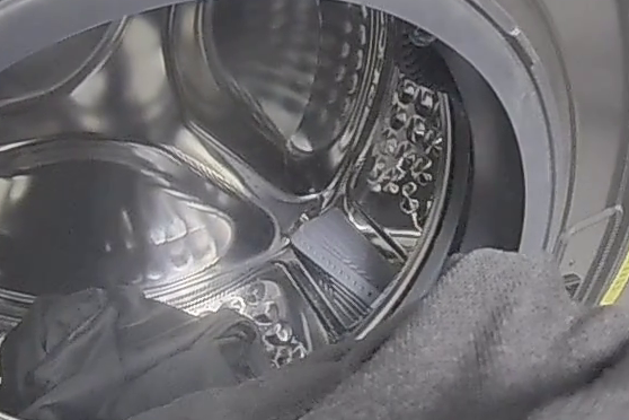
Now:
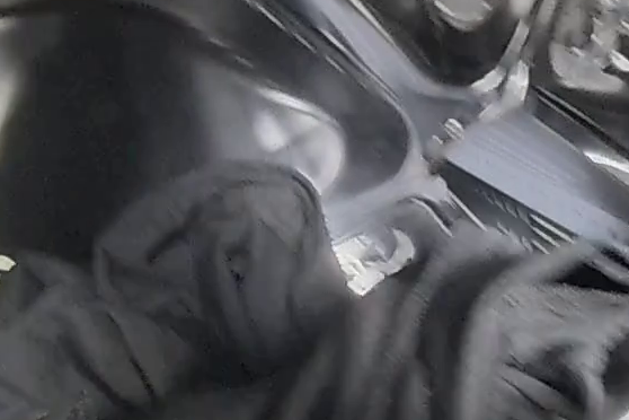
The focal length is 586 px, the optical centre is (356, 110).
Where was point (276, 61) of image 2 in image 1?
[194, 189]
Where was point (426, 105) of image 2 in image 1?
[286, 207]
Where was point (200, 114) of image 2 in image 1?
[144, 213]
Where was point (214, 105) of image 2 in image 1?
[154, 209]
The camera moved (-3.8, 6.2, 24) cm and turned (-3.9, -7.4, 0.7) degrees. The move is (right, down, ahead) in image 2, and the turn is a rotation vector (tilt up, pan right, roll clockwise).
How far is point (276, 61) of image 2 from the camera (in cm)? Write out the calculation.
In image 1: (194, 189)
Lens distortion: small
Corrected for the turn = (194, 189) rotated by (3.9, 7.4, -0.7) degrees = (275, 149)
Disparity in y = 149 - 61 = 88 px
Pixels from centre = 149 - 110 = 39 px
Depth = (focal length * move down - pixels from centre * move ahead) / disparity = (586 * 6.2 - 39 * 24) / 88 = (3633.2 - 936) / 88 = 2697.2 / 88 = 30.6 cm
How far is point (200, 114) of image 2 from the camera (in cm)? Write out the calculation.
In image 1: (144, 213)
Lens distortion: too large to triangulate
Depth by eye ~ 30.9 cm
